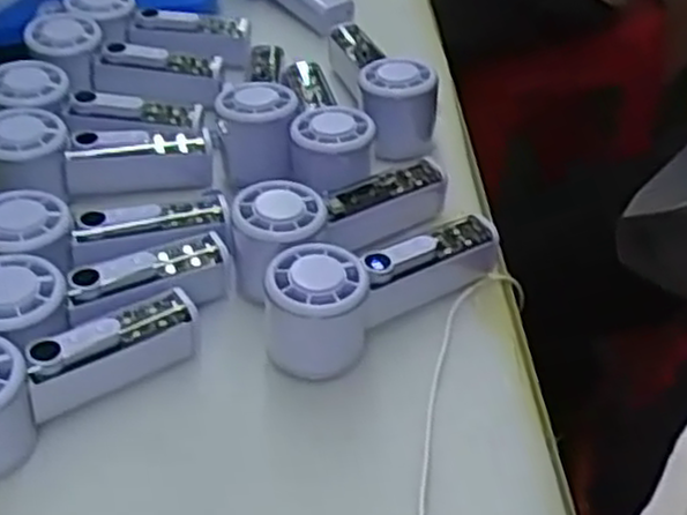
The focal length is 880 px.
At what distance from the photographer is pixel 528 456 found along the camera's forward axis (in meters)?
0.468

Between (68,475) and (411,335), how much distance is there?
20.8 cm

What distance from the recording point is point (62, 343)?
0.472m

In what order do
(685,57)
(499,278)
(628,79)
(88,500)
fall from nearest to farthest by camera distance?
(88,500) < (499,278) < (628,79) < (685,57)

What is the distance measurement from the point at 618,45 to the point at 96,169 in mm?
984

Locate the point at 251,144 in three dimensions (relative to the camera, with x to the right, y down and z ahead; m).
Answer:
(-0.064, -0.077, 0.609)

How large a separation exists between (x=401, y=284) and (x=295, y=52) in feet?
1.026

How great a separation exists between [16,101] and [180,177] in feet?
0.406

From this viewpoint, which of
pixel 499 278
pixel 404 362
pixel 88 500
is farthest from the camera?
pixel 499 278

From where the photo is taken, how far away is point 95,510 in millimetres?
445

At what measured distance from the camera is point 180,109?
661mm

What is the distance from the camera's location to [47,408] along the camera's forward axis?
0.471m

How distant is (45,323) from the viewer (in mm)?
476

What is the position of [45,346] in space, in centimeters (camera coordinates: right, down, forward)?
(-15.7, 4.7, 46.8)

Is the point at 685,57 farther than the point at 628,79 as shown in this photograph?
Yes

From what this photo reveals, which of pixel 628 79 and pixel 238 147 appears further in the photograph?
pixel 628 79

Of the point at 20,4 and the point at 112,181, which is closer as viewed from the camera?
the point at 112,181

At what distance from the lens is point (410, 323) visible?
534 mm

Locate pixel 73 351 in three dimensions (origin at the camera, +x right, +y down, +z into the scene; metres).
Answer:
(-0.143, 0.050, 0.471)

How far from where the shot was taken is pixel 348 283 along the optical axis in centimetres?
48.4

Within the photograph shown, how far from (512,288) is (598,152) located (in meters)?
0.945

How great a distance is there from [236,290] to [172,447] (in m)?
0.120

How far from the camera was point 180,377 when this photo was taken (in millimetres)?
510
